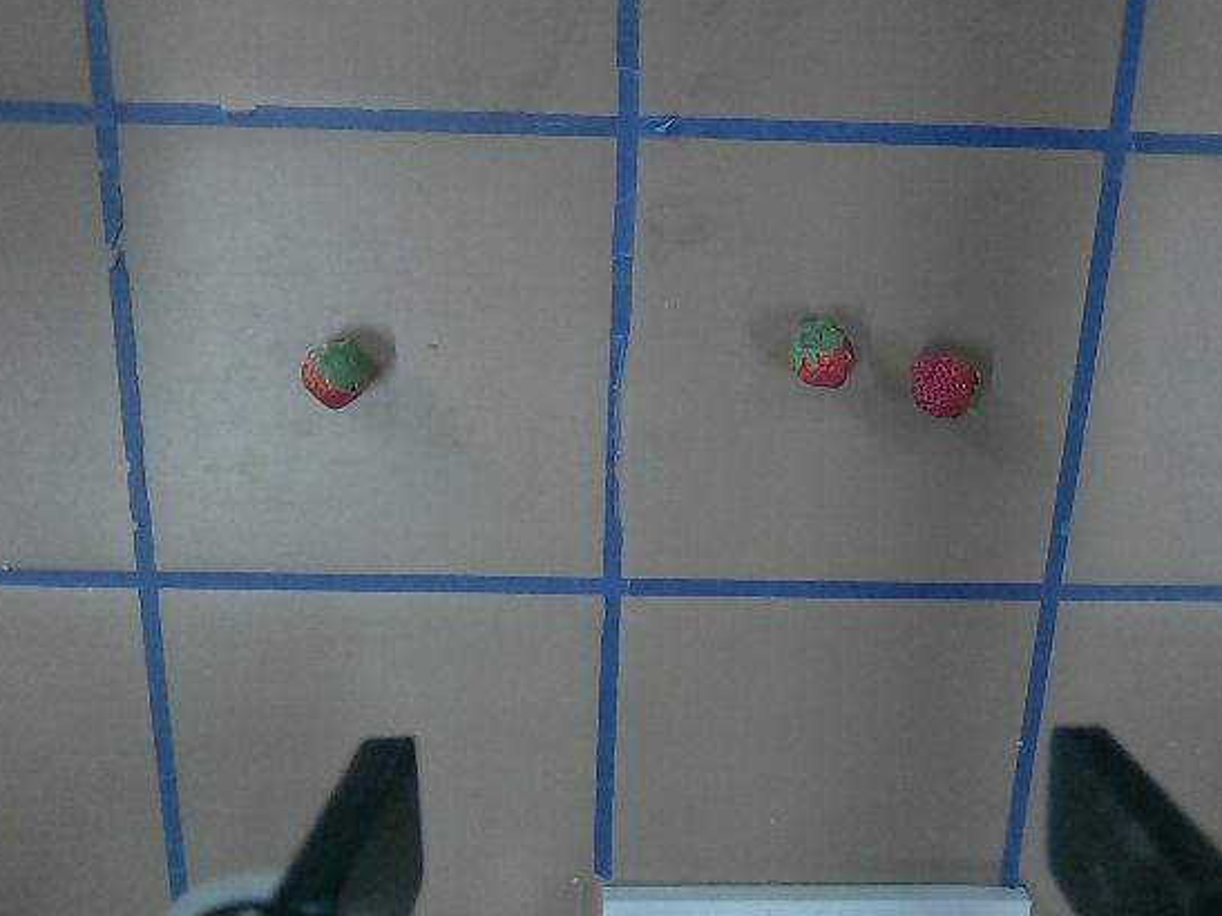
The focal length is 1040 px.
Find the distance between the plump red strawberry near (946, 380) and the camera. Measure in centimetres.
About 50.3 cm.
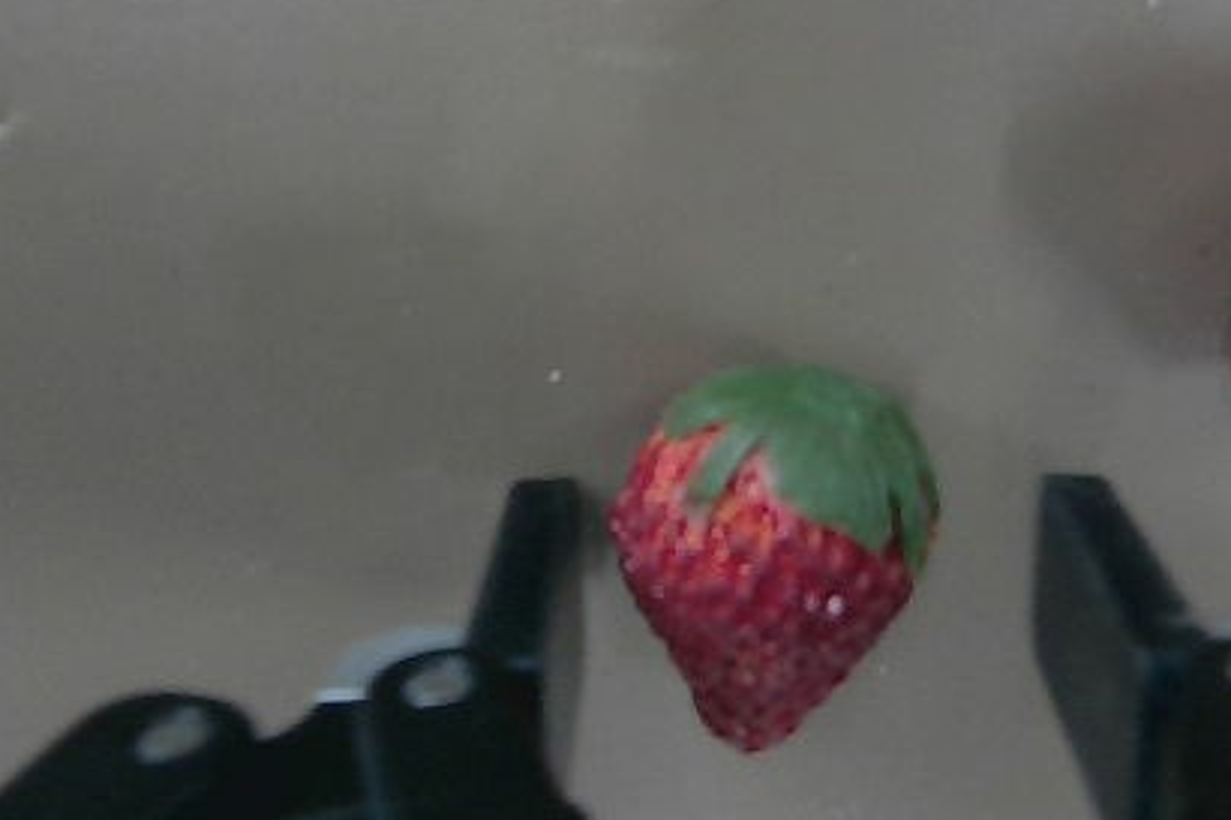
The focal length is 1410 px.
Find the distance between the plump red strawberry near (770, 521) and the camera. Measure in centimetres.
About 12.8 cm.
